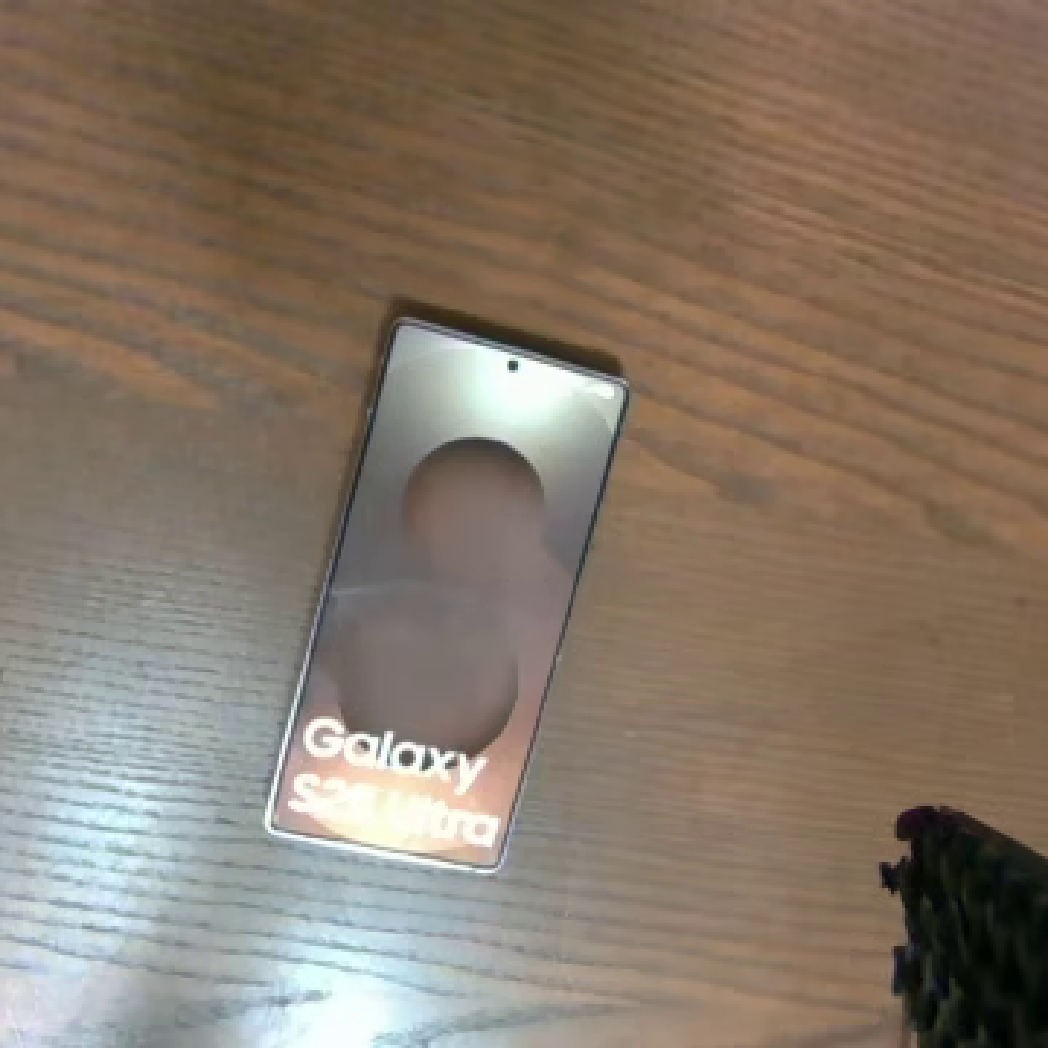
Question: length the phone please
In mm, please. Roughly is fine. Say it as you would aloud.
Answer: One hundred sixty-four millimetres

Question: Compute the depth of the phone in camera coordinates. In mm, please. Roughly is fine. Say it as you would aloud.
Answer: Two hundred ninety millimetres

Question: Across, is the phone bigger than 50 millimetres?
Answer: Yep

